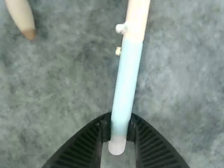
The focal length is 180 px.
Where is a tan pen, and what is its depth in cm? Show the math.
Position in the image: (19, 13)
Edges: (12, 18), (31, 11)
Size in the image = √((31 - 12)² + (18 - 11)²) = 20 px
Actual size ≈ 1.1 cm
Depth = focal length · actual size / size in the image = 180 · 1.1 / 20 = 9.9 cm
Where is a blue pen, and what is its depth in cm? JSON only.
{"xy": [126, 86], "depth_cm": 10.5}
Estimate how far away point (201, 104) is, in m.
0.122
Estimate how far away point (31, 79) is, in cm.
11.2
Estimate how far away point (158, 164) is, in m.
0.086
